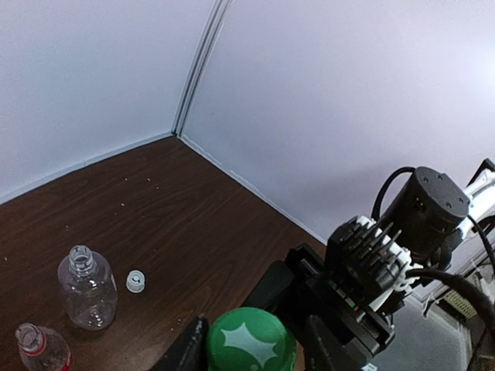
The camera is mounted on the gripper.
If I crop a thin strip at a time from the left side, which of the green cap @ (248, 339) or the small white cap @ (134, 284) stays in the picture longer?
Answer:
the green cap
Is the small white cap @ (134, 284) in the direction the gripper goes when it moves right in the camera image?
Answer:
no
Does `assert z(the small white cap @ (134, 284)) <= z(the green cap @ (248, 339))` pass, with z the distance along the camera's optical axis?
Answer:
no
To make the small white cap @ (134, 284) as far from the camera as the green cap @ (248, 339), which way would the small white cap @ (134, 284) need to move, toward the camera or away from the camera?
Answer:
toward the camera
